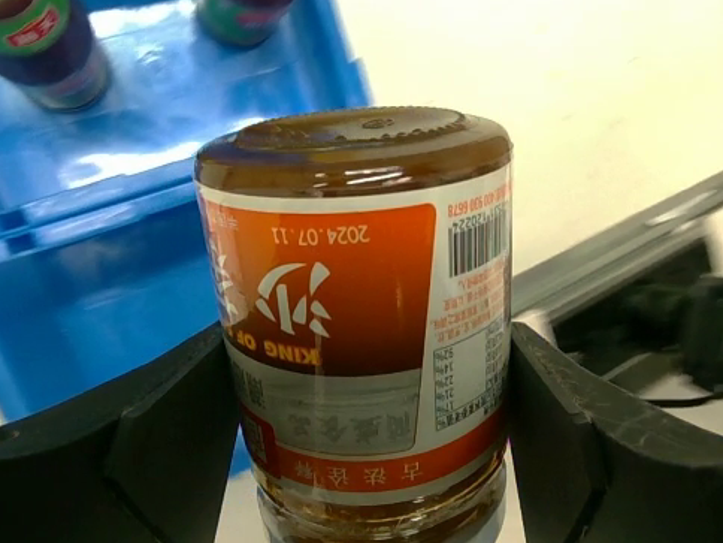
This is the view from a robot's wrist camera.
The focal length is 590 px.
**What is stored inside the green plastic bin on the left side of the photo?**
The bin is blue; it holds dark bottles.

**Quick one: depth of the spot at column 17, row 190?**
around 0.358 m

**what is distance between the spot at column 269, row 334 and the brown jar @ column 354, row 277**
around 0.019 m

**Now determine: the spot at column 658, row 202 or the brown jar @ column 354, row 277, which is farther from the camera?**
the spot at column 658, row 202

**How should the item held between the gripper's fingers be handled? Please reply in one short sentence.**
Maintain a firm but gentle grip so that it neither slips nor breaks.

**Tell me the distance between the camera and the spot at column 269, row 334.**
around 0.101 m

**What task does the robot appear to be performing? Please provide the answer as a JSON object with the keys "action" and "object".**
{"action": "gripping and holding", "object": "labelled container"}

